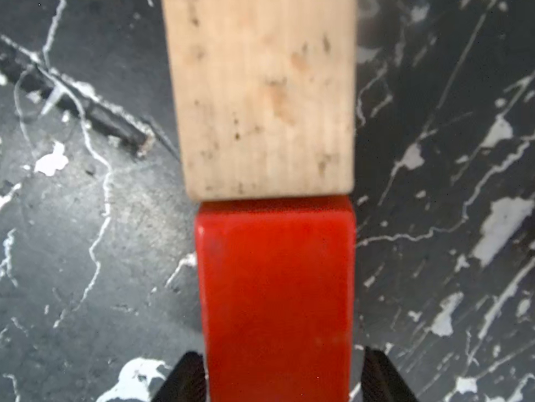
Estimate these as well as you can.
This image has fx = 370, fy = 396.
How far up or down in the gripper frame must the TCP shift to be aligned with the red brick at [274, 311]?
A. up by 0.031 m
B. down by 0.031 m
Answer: A.
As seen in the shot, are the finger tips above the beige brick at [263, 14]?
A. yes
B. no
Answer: B.
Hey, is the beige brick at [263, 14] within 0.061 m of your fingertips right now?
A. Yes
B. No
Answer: B.
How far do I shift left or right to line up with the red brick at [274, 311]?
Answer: left by 0.003 m
